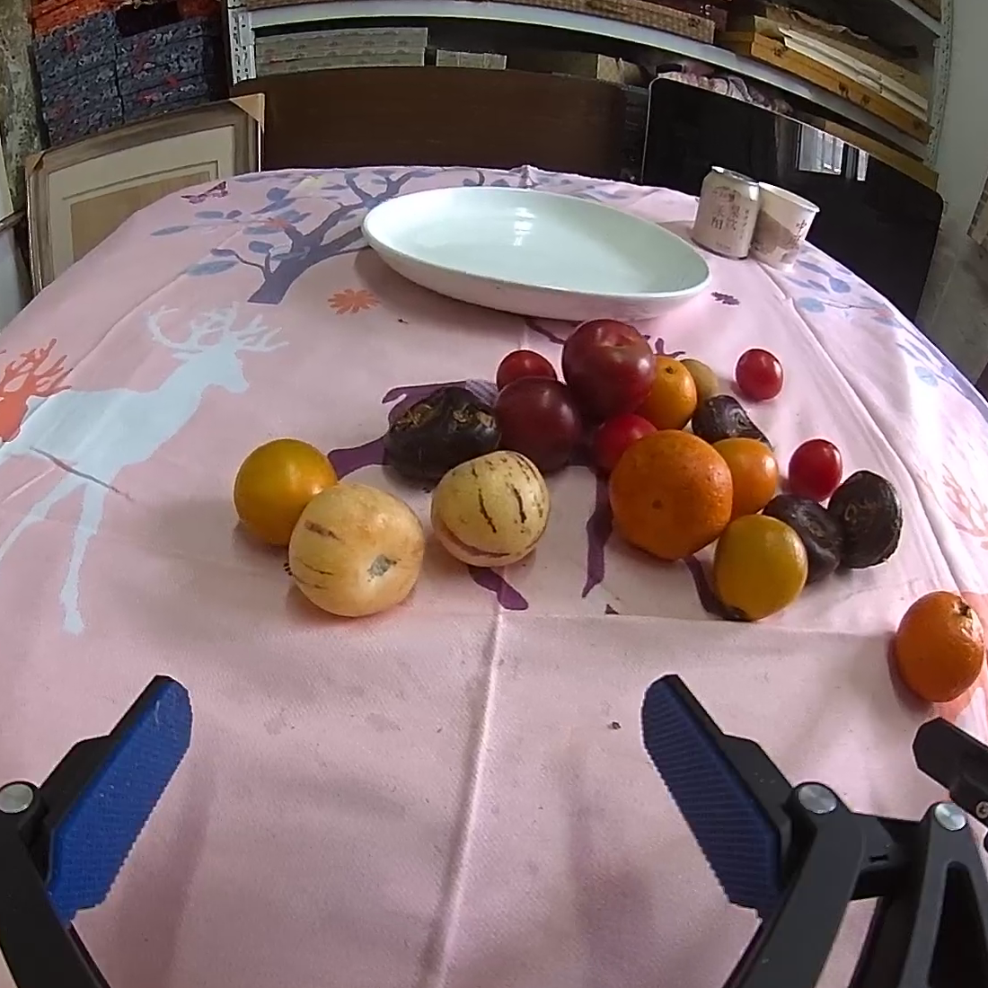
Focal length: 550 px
Operator: Can I get the width of the pale yellow fruit near x=490, y=507?
A) 39 millimetres B) 22 millimetres C) 119 millimetres D) 68 millimetres
Robot: A
Operator: Distance of the orange near x=670, y=490 relative to the pale yellow fruit near x=490, y=507?
A) 32 millimetres B) 63 millimetres C) 17 millimetres
Robot: B
Operator: Of the white plate and the pale yellow fruit near x=490, y=507, which lies nearer to the camera?
A) the white plate B) the pale yellow fruit
Robot: B
